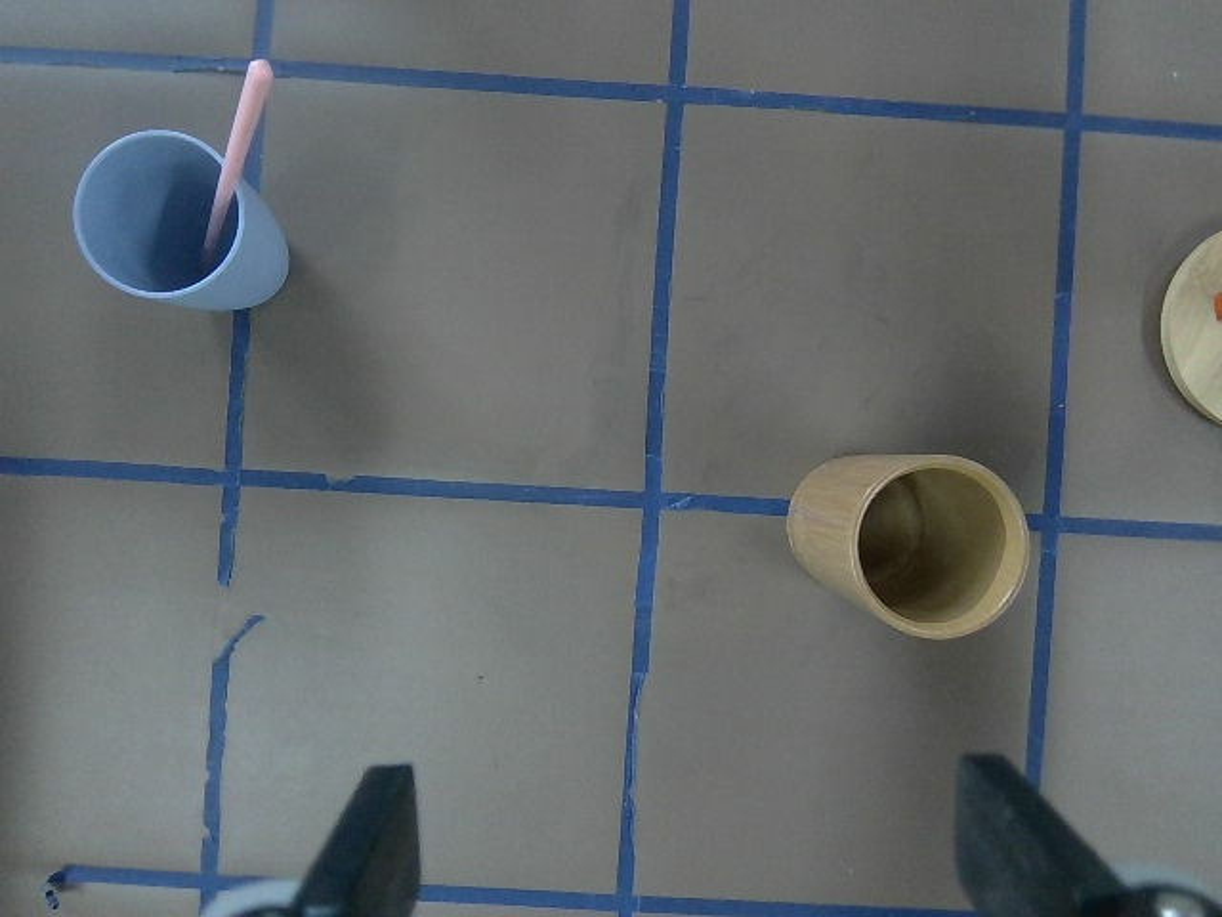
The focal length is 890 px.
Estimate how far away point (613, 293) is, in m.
0.521
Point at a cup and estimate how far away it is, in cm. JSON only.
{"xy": [919, 535], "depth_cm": 50.5}
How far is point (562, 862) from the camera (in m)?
0.525
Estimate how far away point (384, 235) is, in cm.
51.9
